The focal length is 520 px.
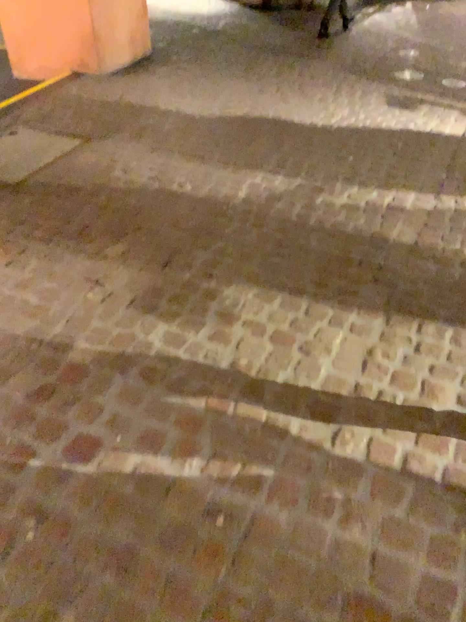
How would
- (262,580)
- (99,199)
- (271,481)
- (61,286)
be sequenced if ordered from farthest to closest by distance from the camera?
1. (99,199)
2. (61,286)
3. (271,481)
4. (262,580)

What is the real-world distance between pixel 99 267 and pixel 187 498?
1202 millimetres

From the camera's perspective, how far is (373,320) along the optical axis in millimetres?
2057

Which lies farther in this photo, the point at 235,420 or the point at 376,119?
the point at 376,119

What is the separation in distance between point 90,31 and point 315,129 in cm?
222

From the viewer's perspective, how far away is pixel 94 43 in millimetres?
4570

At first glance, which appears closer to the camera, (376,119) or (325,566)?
(325,566)

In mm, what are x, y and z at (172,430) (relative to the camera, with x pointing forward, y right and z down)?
(1574, -181, 381)

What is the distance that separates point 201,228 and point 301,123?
5.90 ft

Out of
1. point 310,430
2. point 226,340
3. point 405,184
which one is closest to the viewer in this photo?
point 310,430

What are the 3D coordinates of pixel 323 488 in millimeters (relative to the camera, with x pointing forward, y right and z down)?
(1436, 251, 508)

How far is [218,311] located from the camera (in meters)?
2.07

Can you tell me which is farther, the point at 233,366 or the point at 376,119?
the point at 376,119

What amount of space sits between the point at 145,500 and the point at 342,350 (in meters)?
0.90

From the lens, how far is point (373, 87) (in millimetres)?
4910

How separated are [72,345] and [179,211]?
1.09 metres

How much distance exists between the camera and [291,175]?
3.13 m

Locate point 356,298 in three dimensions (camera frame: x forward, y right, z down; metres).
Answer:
(2.17, 0.52, -0.02)

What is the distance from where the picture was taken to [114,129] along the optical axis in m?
3.68

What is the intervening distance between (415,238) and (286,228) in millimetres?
639

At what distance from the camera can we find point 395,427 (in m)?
1.62

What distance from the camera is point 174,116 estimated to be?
394cm

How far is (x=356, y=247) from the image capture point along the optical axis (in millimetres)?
2484
